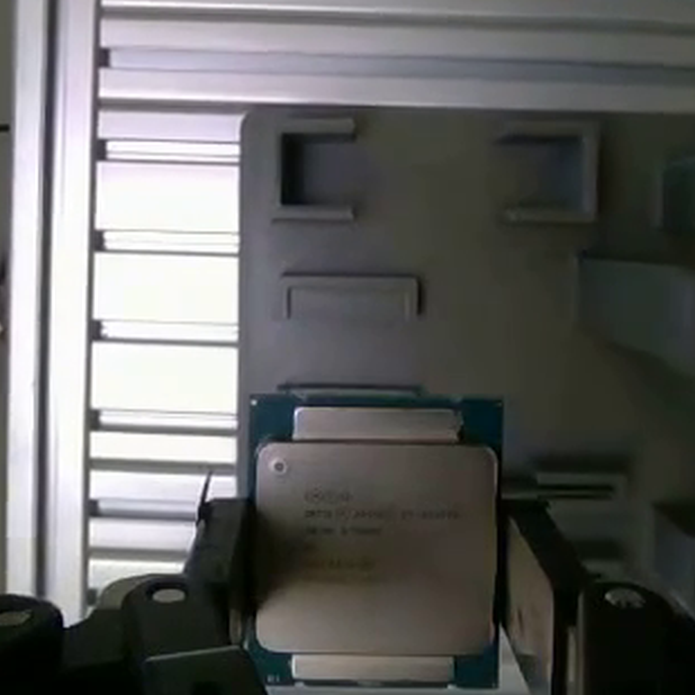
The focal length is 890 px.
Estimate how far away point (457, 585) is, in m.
0.156
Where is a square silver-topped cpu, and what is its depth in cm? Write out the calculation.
Position in the image: (376, 543)
Edges: (375, 444), (375, 655)
Span in the image = 655 − 444 = 211 px
True span ≈ 3.8 cm
Distance from the camera = focal length × true span / span in the image = 890 × 3.8 / 211 = 16.0 cm
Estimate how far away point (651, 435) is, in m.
0.380
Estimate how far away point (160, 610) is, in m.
0.111
